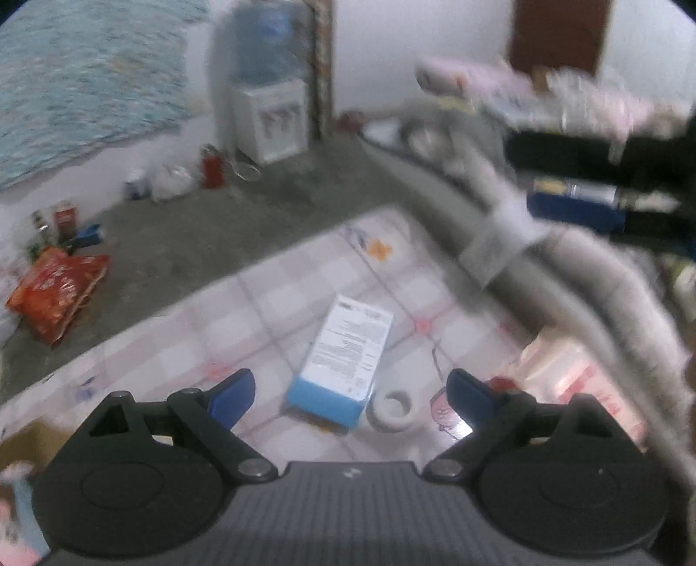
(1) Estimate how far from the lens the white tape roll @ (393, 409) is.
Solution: 0.298 m.
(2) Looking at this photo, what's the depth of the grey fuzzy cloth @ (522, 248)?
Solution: 0.313 m.
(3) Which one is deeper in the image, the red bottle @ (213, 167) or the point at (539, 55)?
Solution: The point at (539, 55).
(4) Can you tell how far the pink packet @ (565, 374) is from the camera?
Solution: 0.264 m.
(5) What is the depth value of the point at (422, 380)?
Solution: 0.321 m.
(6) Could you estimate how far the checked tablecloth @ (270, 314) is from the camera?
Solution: 0.354 m.
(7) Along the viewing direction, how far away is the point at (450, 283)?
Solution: 0.395 m.
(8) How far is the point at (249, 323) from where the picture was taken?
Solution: 0.346 m.
